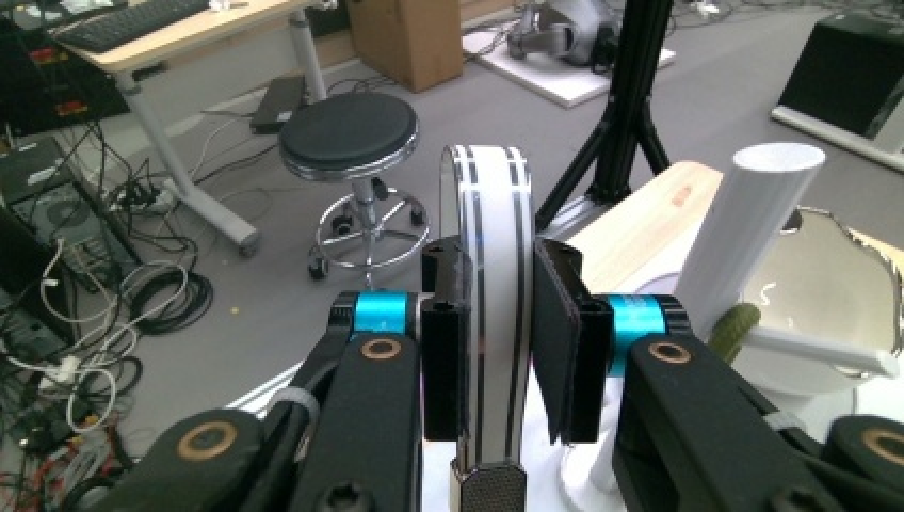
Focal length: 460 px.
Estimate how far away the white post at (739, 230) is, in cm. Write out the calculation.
Actual size ≈ 2.0 cm
Opposite edges: (709, 211), (767, 247)
Size in pixels = √((767 − 709)² + (247 − 211)²) = 68 px
Distance from the camera = focal length × actual size / size in pixels = 460 × 2.0 / 68 = 13.5 cm
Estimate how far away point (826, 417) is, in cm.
31.9
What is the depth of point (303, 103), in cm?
197.2
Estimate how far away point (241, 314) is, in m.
1.234
